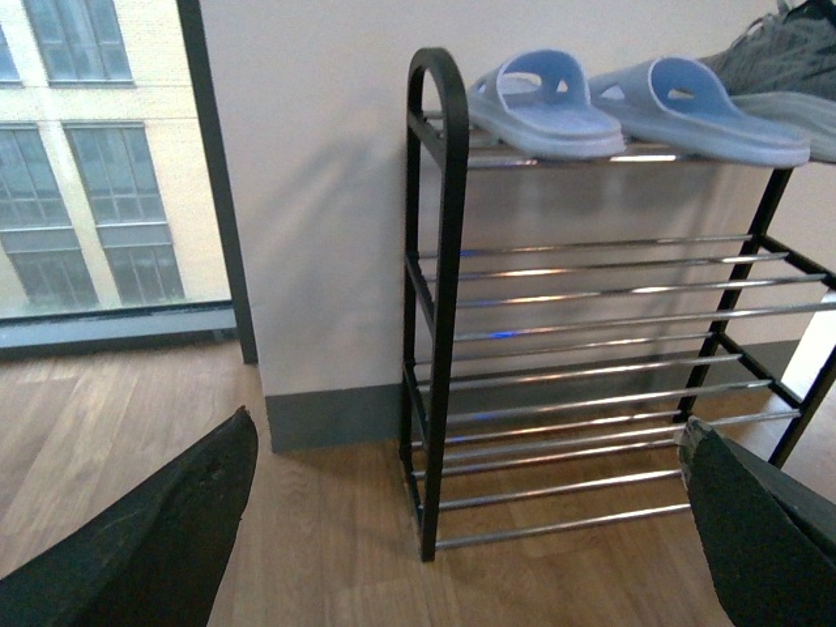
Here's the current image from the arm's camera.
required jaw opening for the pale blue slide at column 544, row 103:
7.8 centimetres.
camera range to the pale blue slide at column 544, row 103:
43.6 centimetres.
